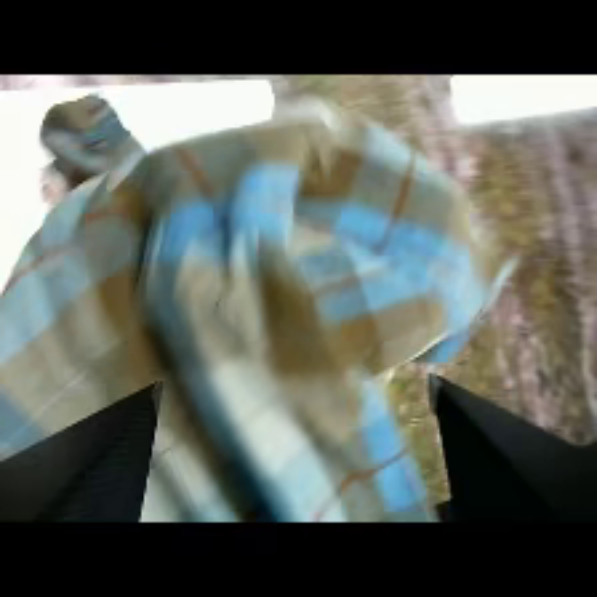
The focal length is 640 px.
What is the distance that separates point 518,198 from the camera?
47.8cm

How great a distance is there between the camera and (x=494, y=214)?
46.7 centimetres

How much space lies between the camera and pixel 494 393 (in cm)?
45.2

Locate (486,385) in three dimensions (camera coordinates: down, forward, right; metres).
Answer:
(0.054, 0.450, 0.146)

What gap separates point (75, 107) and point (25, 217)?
0.067 m

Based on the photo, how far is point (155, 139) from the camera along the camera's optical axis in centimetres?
37.3

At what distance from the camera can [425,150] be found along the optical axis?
17.61 inches

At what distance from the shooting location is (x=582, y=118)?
20.27 inches

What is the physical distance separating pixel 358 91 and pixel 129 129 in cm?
16.0

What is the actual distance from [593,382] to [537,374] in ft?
0.187

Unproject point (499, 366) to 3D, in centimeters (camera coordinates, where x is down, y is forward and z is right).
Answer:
(4.1, 45.6, 15.8)

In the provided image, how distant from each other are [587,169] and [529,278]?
0.114m

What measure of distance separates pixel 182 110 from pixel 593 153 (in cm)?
33.8

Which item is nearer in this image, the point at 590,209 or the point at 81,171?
the point at 81,171

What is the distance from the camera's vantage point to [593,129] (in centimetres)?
51.8

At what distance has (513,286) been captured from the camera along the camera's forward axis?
46.7 centimetres

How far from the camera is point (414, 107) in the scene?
447 mm

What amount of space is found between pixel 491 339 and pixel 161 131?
266 millimetres

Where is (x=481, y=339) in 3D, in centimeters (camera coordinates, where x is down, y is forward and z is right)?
(2.2, 45.1, 14.3)

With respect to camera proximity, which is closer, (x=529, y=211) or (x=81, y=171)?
(x=81, y=171)
